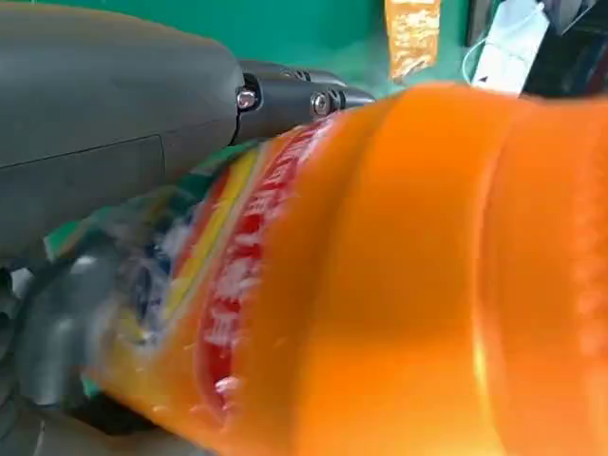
Question: How far off is the spot at column 383, row 76 from whoever took this picture? (Unit: cm)
Answer: I'd estimate 49.1 centimeters.

Question: How far off is the spot at column 164, row 18 from whoever took this picture? (Unit: cm)
Answer: I'd estimate 25.6 centimeters.

Question: How far off is the spot at column 329, row 63 from whoever took this picture? (Unit: cm)
Answer: I'd estimate 40.1 centimeters.

